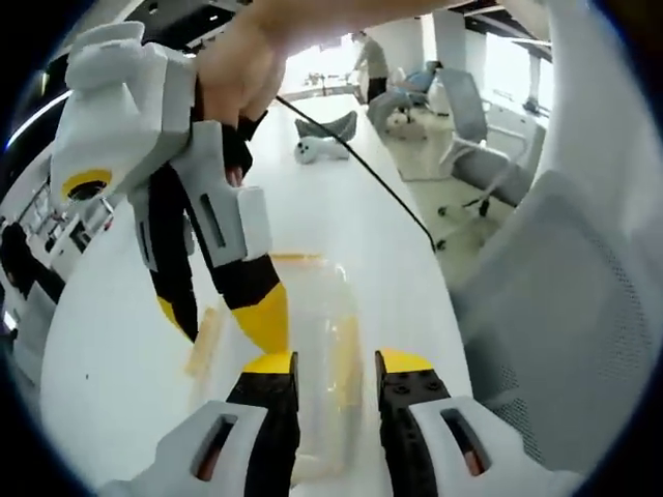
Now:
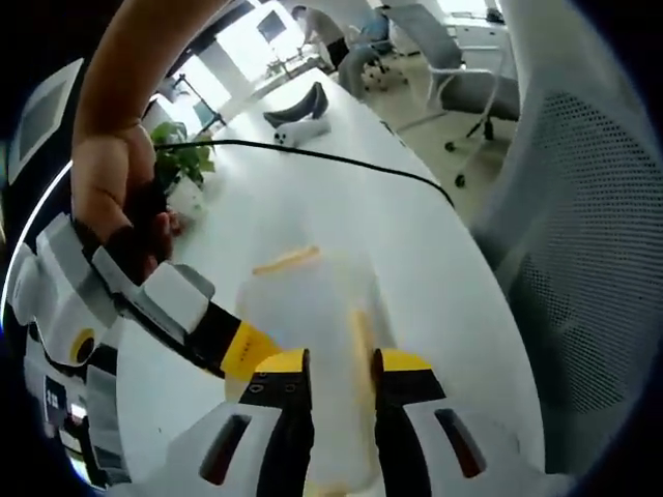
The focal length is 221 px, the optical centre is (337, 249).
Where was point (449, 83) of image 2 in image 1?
[465, 154]
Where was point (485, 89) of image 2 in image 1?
[496, 170]
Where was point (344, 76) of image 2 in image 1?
[372, 112]
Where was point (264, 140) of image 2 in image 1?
[285, 144]
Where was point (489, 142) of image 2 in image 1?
[481, 218]
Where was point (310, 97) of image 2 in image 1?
[343, 121]
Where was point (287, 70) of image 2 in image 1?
[324, 86]
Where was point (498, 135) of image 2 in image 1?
[492, 214]
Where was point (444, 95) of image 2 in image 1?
[457, 163]
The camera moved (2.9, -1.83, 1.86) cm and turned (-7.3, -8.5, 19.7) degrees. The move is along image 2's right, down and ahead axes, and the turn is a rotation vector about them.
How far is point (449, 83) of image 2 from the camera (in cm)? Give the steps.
Same point in image 1: (465, 154)
Lens distortion: too large to triangulate
Estimated depth ≈ 74.1 cm
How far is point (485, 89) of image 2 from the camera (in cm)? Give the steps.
Same point in image 1: (496, 170)
Lens distortion: too large to triangulate
Estimated depth ≈ 58.8 cm
